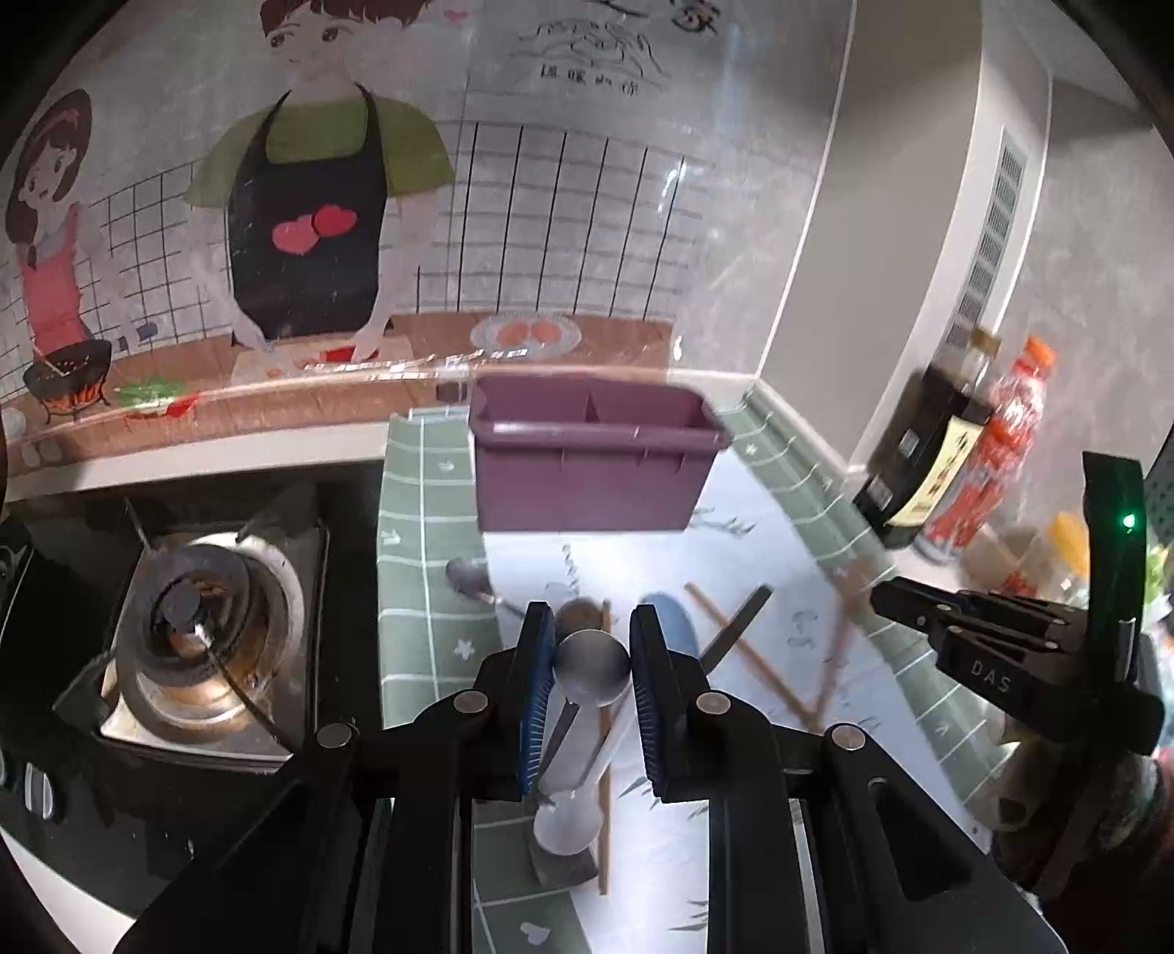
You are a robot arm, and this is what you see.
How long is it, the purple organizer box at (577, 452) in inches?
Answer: 7.1
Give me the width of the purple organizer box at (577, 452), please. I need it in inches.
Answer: 5.0
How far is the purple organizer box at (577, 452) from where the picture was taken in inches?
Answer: 12.6
